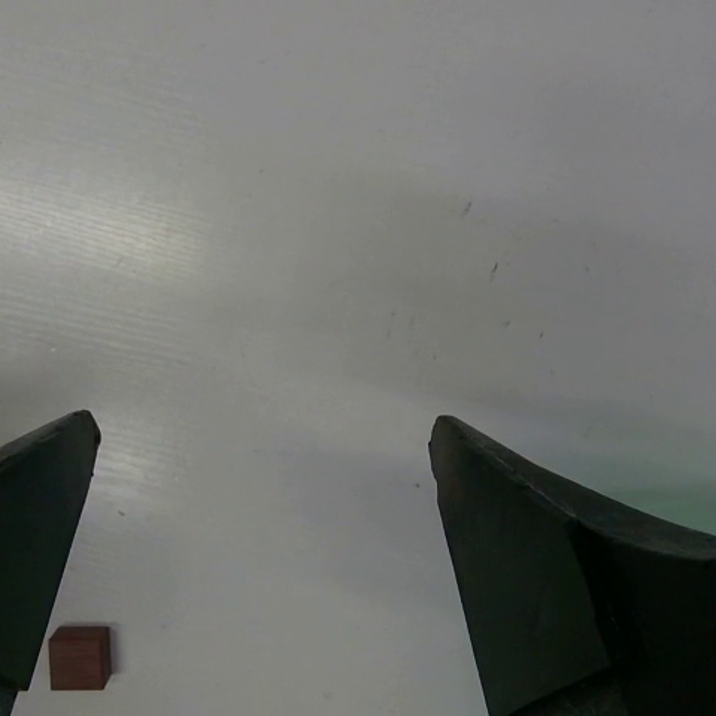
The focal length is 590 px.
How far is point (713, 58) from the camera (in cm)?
30.7
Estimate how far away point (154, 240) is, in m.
0.315
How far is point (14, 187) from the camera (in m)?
0.315
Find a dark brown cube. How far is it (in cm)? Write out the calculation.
Pixel: (79, 649)
Endpoints: (49, 658), (111, 658)
Span in the image = 111 - 49 = 62 px
Actual span ≈ 3.3 cm
Distance from the camera = focal length · actual span / span in the image = 590 · 3.3 / 62 = 31.4 cm
